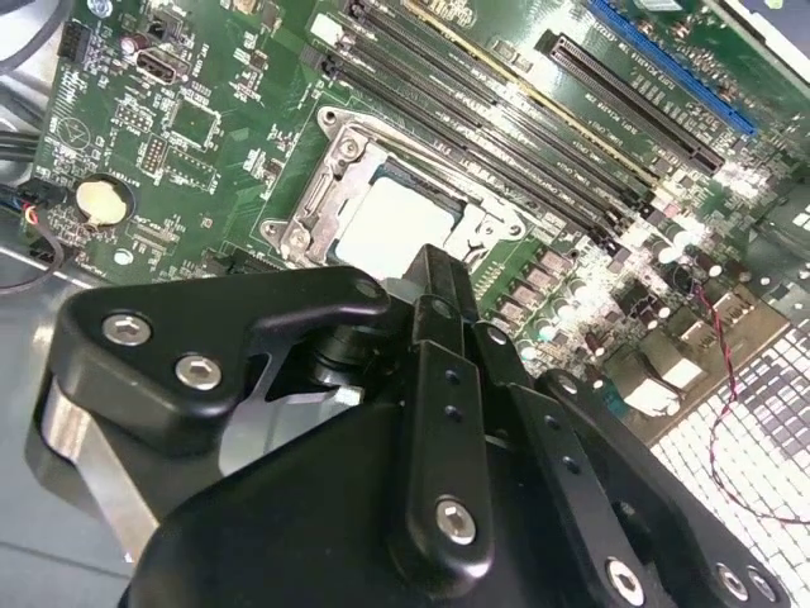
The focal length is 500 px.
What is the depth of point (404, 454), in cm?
7.3
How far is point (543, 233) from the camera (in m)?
0.231
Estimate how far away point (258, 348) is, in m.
0.088
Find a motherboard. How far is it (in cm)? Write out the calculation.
Pixel: (595, 151)
Edges: (59, 54), (752, 223)
Span in pixels = sqrt((752 - 59)^2 + (223 - 54)^2) = 713 px
Physical span: about 30.0 cm
Depth = focal length * physical span / span in pixels = 500 * 30.0 / 713 = 21.0 cm
